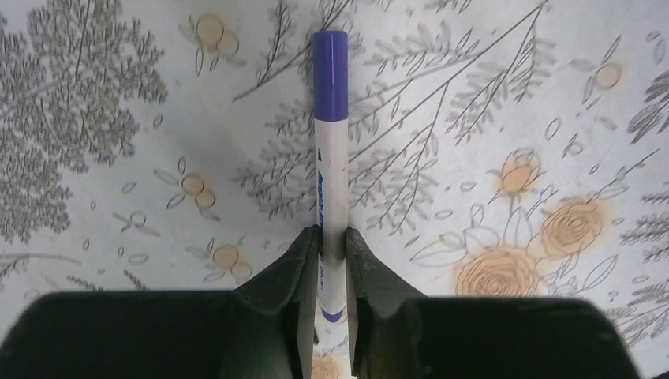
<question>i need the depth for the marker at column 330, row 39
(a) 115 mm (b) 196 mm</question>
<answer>a</answer>
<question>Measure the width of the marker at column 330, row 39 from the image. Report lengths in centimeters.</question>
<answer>1.2 cm</answer>
